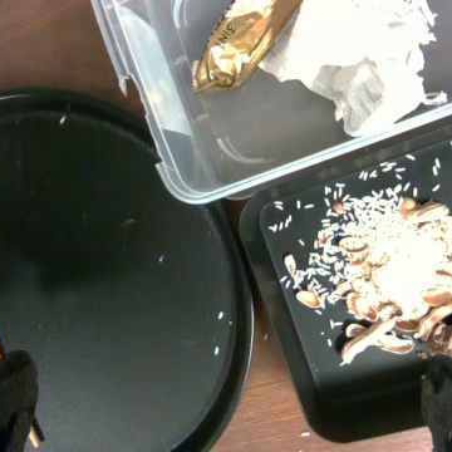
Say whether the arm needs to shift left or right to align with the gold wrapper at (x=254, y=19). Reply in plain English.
To line up with the gold wrapper at (x=254, y=19), the gripper must shift right.
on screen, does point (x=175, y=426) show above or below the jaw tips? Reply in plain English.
Point (x=175, y=426) appears below the jaw tips in the image.
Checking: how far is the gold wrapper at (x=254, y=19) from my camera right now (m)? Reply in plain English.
The depth of the gold wrapper at (x=254, y=19) is 0.279 m.
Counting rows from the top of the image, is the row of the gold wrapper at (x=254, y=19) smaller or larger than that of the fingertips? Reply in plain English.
The row number is smaller for the gold wrapper at (x=254, y=19).
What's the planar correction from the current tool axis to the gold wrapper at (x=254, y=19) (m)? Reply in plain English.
Aligning the claw with the gold wrapper at (x=254, y=19) in the gripper's frame takes 0.017 m to the right and 0.084 m up.
